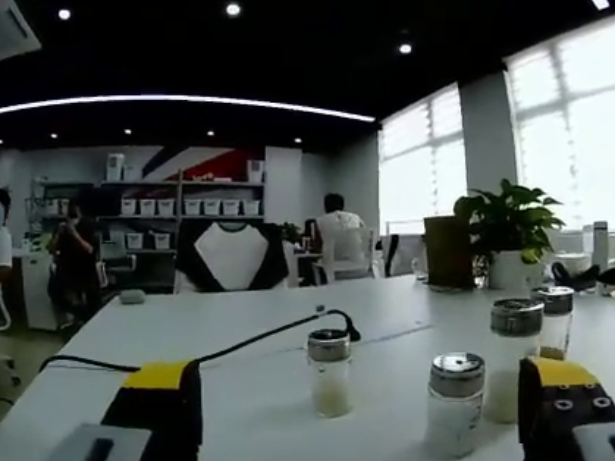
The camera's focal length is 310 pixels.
- farther one between the surface at <191, 184> and the surface at <397, 178>: surface at <191, 184>
- larger camera distance the surface at <420, 210> or the surface at <203, 251>: surface at <420, 210>
- closest to lens, the surface at <355, 438> or the surface at <153, 156>: surface at <355, 438>
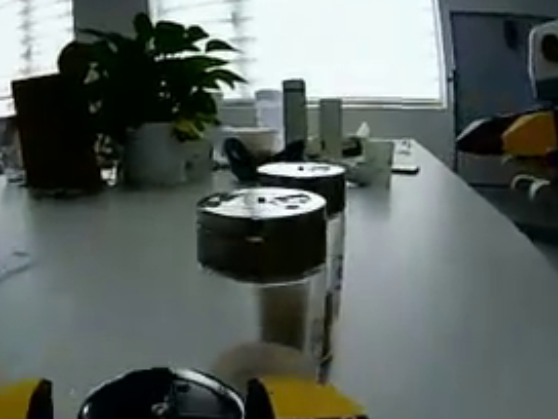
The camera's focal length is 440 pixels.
- farther one between the surface at <487, 415> and the potted plant located at <150, 95>: potted plant located at <150, 95>
- larger camera distance the surface at <208, 222> or the surface at <357, 19>: surface at <357, 19>
- closest to lens, the surface at <37, 356> or the surface at <515, 249>: surface at <37, 356>
